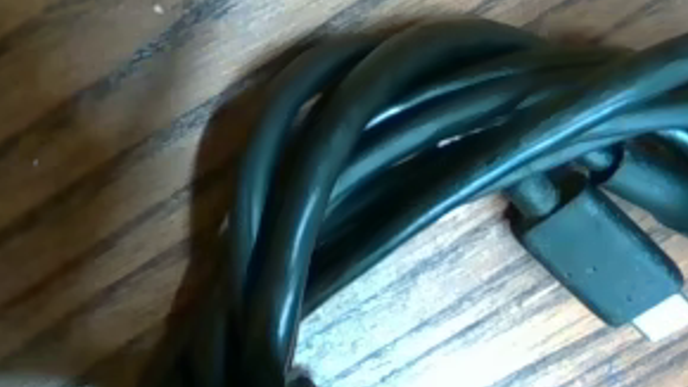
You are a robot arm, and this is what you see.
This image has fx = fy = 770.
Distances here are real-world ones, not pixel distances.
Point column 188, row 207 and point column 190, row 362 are two centimetres apart.
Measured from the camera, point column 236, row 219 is nine centimetres away.
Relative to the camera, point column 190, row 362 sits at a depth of nine centimetres.
